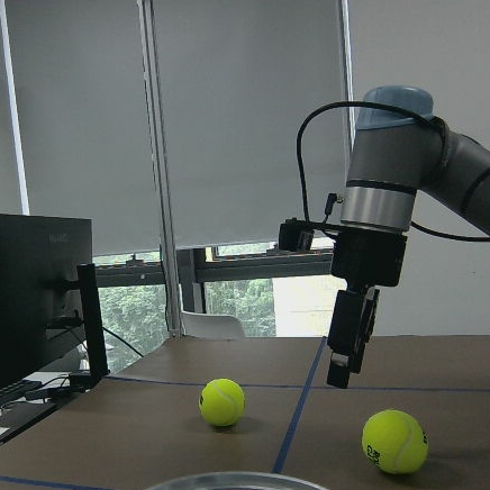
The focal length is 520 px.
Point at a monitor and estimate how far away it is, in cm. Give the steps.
Pixel: (42, 274)
Edge pixels: (44, 217), (49, 362)
Size in pixels = sqrt((49 - 44)^2 + (362 - 217)^2) = 145 px
Real size ≈ 30.9 cm
Distance from the camera = focal length * real size / size in pixels = 520 * 30.9 / 145 = 110.8 cm
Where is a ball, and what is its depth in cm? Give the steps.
Pixel: (395, 441)
Edge pixels: (362, 441), (427, 441)
Size in pixels = 427 - 362 = 65 px
Real size ≈ 6.7 cm
Distance from the camera = focal length * real size / size in pixels = 520 * 6.7 / 65 = 53.6 cm
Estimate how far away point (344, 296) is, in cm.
54.4
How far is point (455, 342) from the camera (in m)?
1.110
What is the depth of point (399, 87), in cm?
52.4
